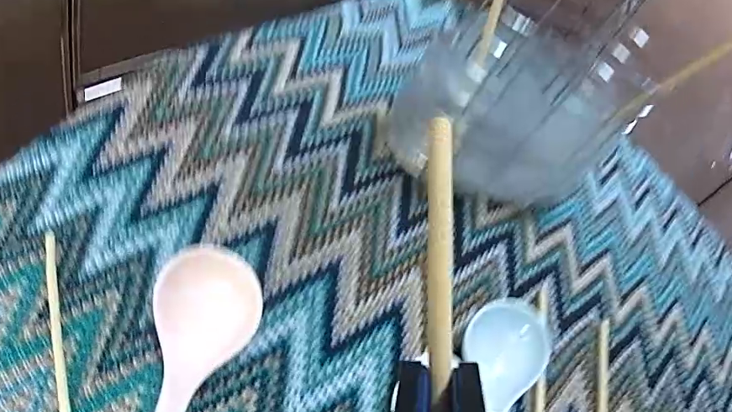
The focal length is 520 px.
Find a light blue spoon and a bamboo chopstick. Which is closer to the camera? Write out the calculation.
Light blue spoon: at (507, 346), depth ≈ 27.6 cm
Bamboo chopstick: at (440, 265), depth ≈ 12.4 cm
Compare the depths: 12.4 < 27.6
Answer: bamboo chopstick
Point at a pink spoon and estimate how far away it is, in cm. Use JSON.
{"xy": [203, 306], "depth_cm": 20.9}
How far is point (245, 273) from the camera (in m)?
0.218
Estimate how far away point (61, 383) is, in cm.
17.0
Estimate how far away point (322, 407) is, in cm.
22.6
